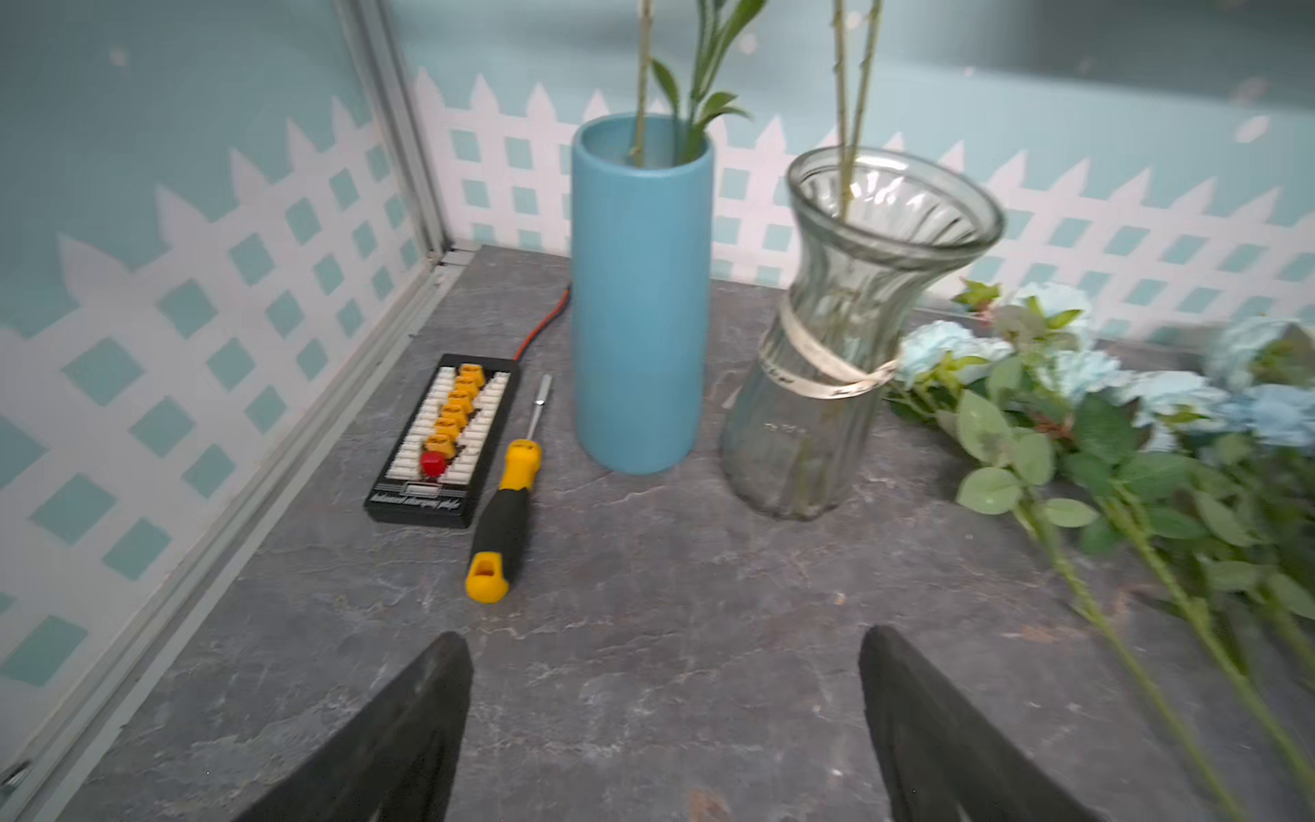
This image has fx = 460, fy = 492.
the blue vase_width:
8.0 cm
less depth (the yellow-and-black screwdriver vs the blue vase):
the blue vase
depth to the black connector board:
33.2 cm
